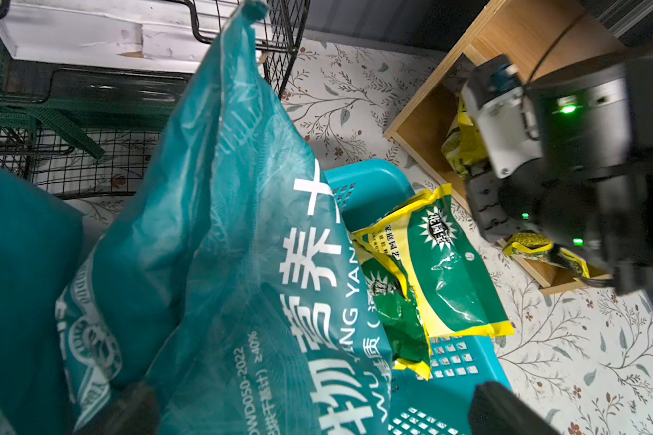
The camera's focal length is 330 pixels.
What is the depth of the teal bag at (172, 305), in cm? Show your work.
Actual size ≈ 12.1 cm
Opposite edges: (62, 346), (349, 241)
Apparent size = sqrt((349 - 62)^2 + (346 - 241)^2) = 306 px
Depth = focal length * actual size / apparent size = 330 * 12.1 / 306 = 13.0 cm
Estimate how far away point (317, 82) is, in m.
0.497
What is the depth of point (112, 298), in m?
0.112
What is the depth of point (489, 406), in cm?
8.5
